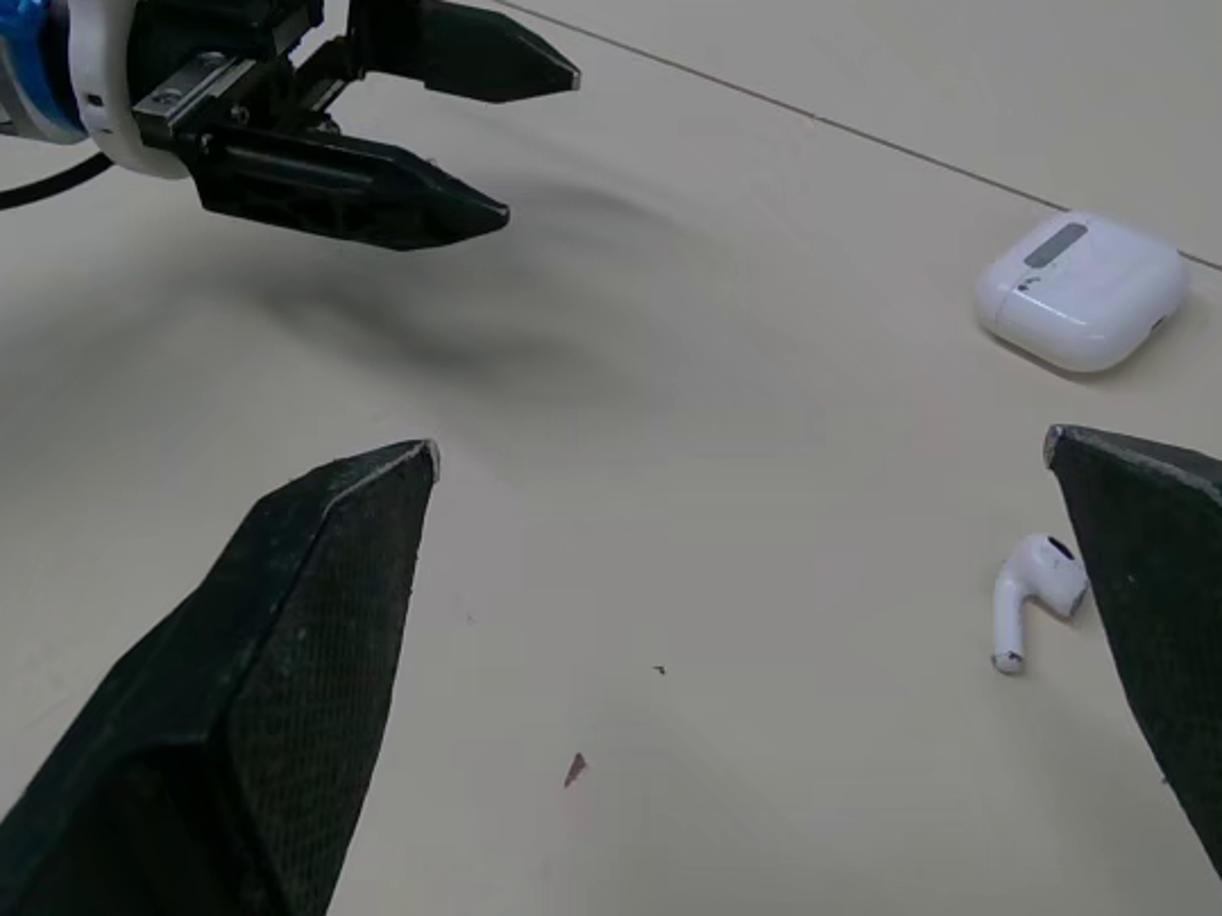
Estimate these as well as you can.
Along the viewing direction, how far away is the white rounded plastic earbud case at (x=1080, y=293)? Estimated at 22.9 centimeters.
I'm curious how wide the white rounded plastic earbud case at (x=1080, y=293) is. Looks like 4.3 centimeters.
